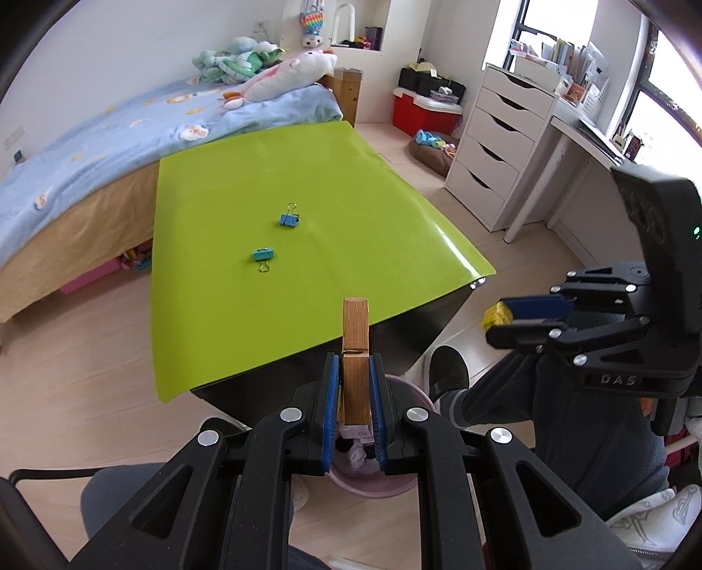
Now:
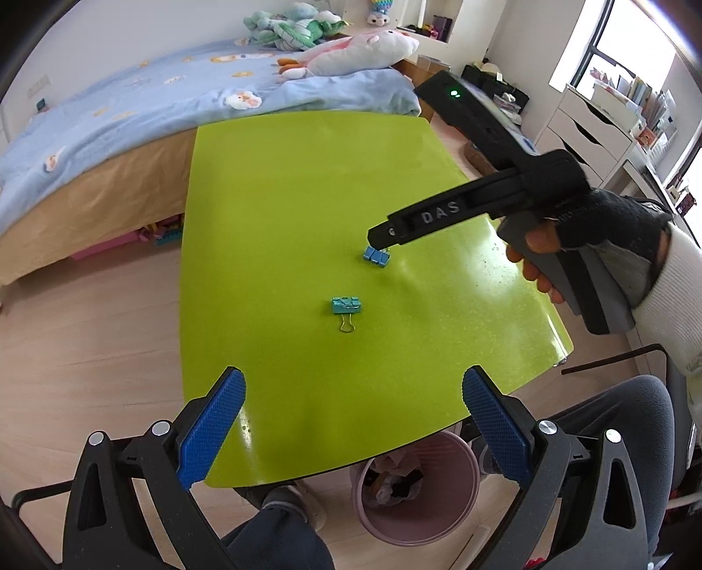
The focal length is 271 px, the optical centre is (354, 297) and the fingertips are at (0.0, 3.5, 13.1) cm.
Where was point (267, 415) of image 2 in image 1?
[205, 333]
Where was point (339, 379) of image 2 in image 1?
[258, 302]
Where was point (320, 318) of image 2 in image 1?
[245, 265]
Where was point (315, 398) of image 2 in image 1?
[240, 317]
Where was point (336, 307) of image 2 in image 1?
[256, 256]
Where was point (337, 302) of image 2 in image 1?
[257, 252]
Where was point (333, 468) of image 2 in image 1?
[254, 369]
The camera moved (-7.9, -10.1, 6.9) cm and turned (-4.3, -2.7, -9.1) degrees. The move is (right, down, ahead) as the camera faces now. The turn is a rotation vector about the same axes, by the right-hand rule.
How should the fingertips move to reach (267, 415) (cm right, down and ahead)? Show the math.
In image 1: (205, 333)
Lens distortion: too large to triangulate
Depth by eye ≈ 19.7 cm
Right of the camera ≈ -7.0 cm
Down from the camera ≈ 9.6 cm
From the fingertips = (right, down, depth) - fingertips = (-7.0, 9.6, 19.7) - (0.0, 3.5, 13.1) = (-7.0, 6.1, 6.6) cm
Would the fingertips close on that exact spot? no
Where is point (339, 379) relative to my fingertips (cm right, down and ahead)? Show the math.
In image 1: (258, 302)
Lens distortion: small
With the camera's turn undone = (258, 302) rotated by (4.3, 2.7, 9.1) degrees = (274, 268)
Disparity in y = 268 - 379 = -111 px
Pixels from centre = 268 - 297 = -29 px
Depth = (focal length × move down - pixels from centre × move ahead) / disparity = (271 × (-10.1) - (-29) × 6.9) / (-111) = (-2737.1 - (-200.1)) / (-111) = -2537 / (-111) = 22.9 cm
Right of the camera ≈ -1.3 cm
Down from the camera ≈ 7.2 cm
From the fingertips = (right, down, depth) - fingertips = (-1.3, 7.2, 22.9) - (0.0, 3.5, 13.1) = (-1.3, 3.7, 9.8) cm
Would the fingertips close on that exact spot? no
